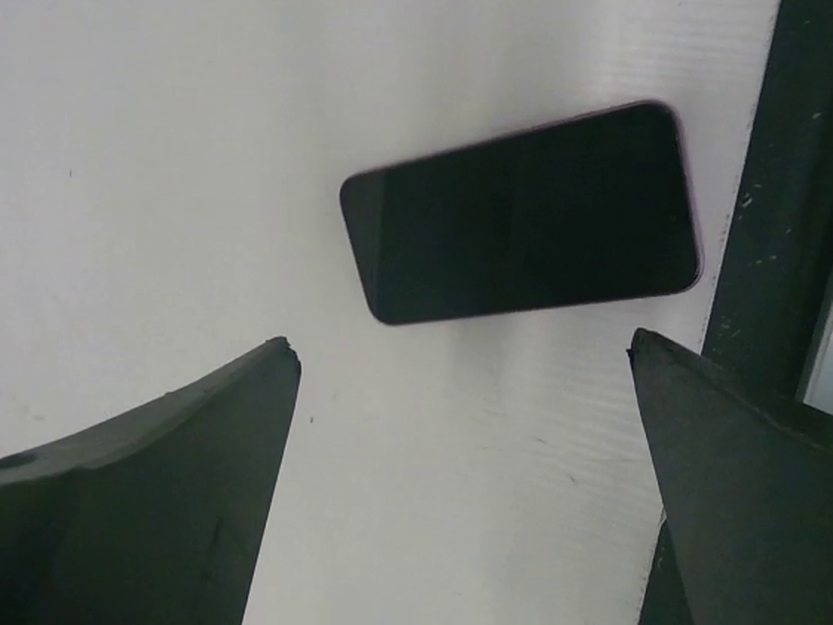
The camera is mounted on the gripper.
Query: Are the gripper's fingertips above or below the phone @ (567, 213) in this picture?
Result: below
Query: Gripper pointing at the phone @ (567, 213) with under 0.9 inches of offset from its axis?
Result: no
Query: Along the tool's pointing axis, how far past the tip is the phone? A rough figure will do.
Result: 3 inches
